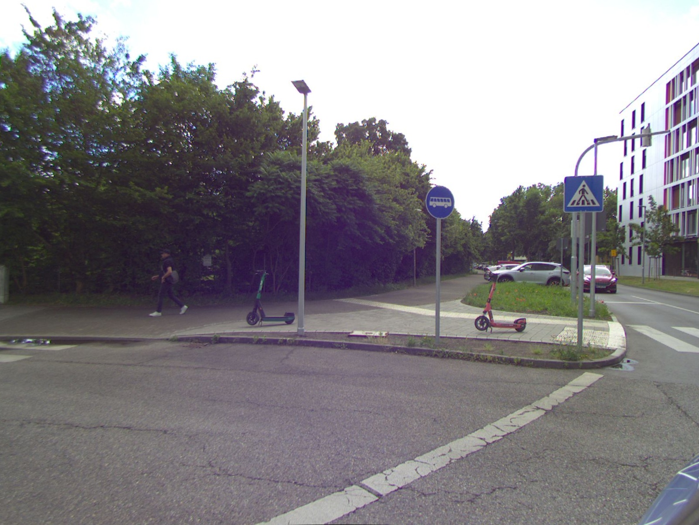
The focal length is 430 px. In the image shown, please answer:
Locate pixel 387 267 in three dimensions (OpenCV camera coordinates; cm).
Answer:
(198, 24, 2285)

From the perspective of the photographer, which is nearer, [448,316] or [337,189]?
[448,316]

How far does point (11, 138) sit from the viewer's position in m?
12.4

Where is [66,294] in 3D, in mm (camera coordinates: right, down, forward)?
(-9579, 1043, 14548)

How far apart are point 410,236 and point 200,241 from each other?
8.15 m

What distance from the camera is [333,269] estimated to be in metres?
18.1

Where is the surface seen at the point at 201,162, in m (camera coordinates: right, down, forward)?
(-4.80, -3.12, 13.94)

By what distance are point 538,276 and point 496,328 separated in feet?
56.8

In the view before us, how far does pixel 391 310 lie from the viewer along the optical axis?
12.5m

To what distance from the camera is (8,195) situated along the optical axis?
1188cm

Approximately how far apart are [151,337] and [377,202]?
10.2 metres

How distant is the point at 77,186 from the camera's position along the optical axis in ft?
45.0

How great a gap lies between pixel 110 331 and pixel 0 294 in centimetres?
608

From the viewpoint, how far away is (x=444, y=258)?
43.9 metres

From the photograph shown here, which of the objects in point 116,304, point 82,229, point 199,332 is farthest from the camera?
point 82,229

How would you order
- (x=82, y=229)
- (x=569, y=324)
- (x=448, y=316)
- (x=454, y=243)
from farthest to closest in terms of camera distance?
(x=454, y=243) → (x=82, y=229) → (x=448, y=316) → (x=569, y=324)

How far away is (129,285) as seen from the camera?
51.0ft

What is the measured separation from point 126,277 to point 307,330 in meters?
9.39

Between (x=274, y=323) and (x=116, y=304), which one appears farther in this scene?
(x=116, y=304)

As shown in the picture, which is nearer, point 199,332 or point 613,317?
point 199,332

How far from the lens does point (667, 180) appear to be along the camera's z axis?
47.3m

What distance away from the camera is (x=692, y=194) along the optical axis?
42485mm

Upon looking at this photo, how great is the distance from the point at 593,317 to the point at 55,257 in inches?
658
